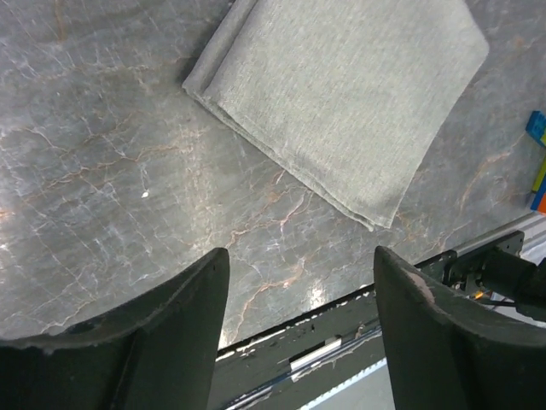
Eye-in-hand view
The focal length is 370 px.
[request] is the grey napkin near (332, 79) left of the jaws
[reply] Nope.
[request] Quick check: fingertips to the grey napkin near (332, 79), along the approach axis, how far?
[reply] 21 cm.
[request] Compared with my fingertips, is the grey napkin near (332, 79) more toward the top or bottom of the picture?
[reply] Top.
